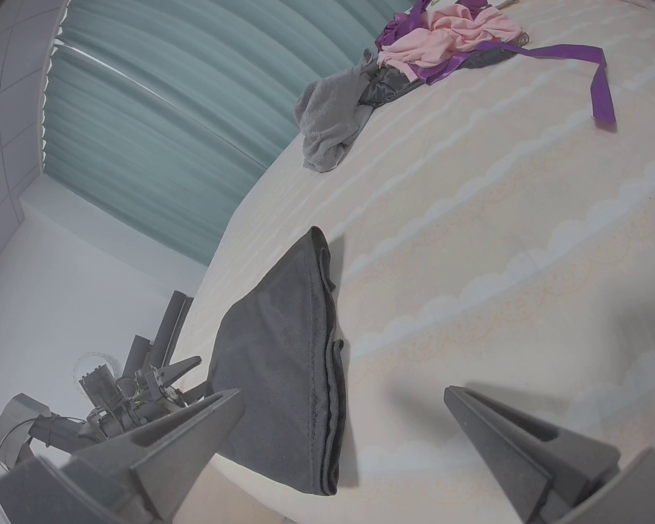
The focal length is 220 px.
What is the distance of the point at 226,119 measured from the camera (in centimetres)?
138.0

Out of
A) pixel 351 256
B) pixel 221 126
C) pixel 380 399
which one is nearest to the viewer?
pixel 380 399

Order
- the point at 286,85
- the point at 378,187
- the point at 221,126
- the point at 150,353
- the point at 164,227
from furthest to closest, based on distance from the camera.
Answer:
the point at 164,227 → the point at 150,353 → the point at 221,126 → the point at 286,85 → the point at 378,187

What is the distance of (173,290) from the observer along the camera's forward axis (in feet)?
7.371

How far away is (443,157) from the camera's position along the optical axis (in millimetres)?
183

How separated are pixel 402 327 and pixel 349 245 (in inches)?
4.52

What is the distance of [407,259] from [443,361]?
80mm

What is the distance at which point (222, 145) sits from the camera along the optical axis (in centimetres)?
152.4

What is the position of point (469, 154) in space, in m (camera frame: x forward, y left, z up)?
(0.160, -0.120, 0.095)

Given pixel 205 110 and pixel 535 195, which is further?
pixel 205 110

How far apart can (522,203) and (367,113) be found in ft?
1.310

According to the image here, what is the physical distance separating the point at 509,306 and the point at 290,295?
0.604ft

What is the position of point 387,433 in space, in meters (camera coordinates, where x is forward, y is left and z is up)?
(0.102, -0.034, -0.098)

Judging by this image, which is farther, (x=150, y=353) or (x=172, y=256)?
(x=172, y=256)

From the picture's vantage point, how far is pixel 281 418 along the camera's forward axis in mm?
155

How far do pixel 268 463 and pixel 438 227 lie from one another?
0.232m

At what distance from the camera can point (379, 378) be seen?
0.126 meters

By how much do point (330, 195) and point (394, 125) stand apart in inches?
5.72

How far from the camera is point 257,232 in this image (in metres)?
0.581

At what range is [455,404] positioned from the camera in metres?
0.071

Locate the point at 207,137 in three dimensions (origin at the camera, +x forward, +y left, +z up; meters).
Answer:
(1.466, 0.913, 0.960)

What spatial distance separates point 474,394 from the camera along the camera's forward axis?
0.069 metres

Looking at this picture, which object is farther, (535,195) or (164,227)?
(164,227)
